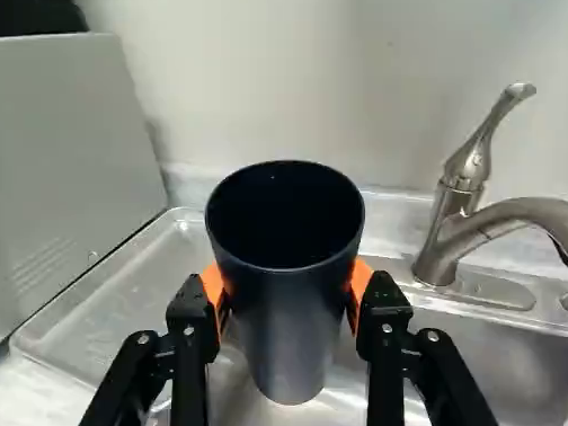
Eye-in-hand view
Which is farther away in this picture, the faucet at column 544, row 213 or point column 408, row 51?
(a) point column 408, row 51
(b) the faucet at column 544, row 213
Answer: a
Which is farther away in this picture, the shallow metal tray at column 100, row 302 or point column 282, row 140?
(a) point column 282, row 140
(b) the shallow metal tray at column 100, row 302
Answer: a
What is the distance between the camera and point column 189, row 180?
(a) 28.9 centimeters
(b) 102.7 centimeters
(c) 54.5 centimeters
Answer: c
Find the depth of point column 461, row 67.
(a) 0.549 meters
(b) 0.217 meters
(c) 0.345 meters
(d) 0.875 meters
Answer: c
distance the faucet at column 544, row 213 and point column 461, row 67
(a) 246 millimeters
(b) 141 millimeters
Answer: a
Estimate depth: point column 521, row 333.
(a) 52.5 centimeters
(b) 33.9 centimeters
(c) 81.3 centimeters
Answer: b
